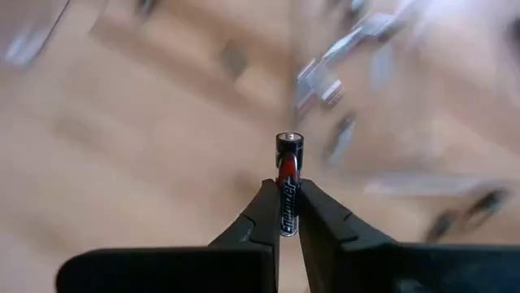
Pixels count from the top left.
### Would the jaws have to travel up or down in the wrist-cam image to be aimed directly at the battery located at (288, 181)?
up

